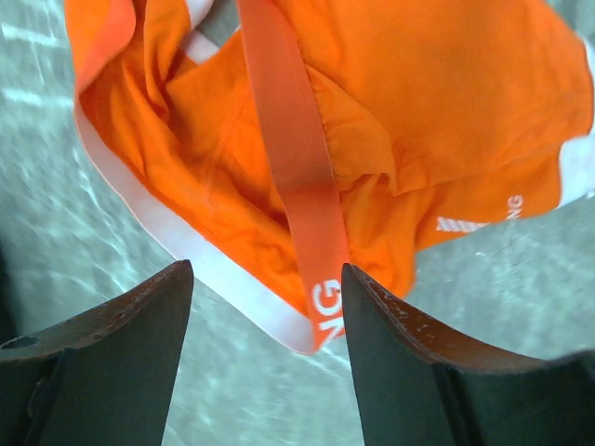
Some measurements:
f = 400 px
estimated depth of the spot at pixel (521, 304) ... 9.0 in
extra camera distance the spot at pixel (384, 306) compared to the spot at pixel (88, 395) ... 1.2 in
farther from viewpoint the spot at pixel (214, 162) vs the spot at pixel (559, 98) ... the spot at pixel (214, 162)
estimated depth of the spot at pixel (89, 319) ... 3.5 in
viewer distance to the spot at pixel (394, 330) ... 3.4 in
